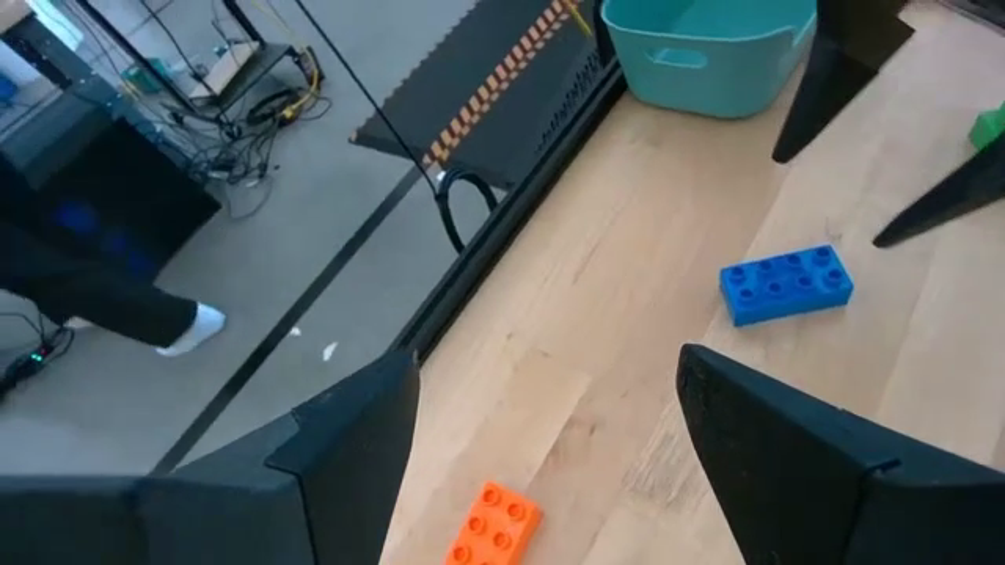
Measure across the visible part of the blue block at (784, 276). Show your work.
True size ≈ 3.5 cm
Endpoints: (780, 256), (793, 314)
Apparent size = √((793 - 780)² + (314 - 256)²) = 59 px
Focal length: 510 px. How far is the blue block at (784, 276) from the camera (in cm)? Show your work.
Depth = focal length · true size / apparent size = 510 · 3.5 / 59 = 30.3 cm
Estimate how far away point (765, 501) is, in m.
0.08
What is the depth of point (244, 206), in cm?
212.7
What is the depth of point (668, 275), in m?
0.34
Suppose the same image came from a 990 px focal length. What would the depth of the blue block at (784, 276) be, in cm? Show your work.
Depth = focal length · true size / apparent size = 990 · 3.5 / 59 = 58.7 cm
